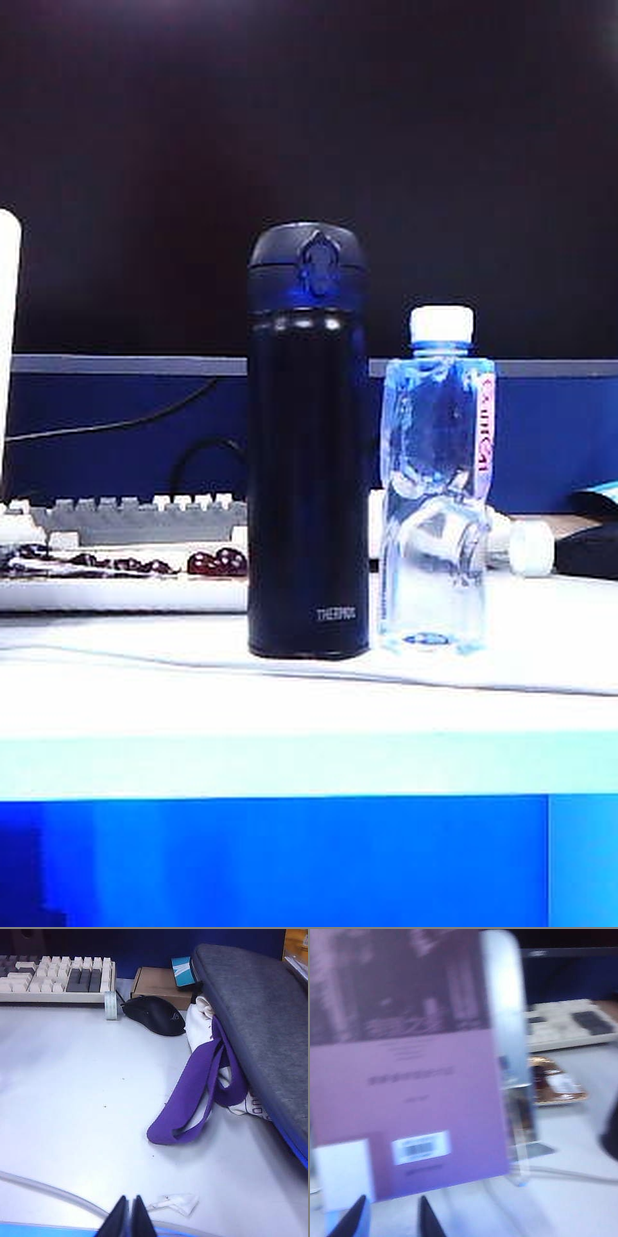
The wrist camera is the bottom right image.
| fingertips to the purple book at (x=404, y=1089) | 117 millimetres |
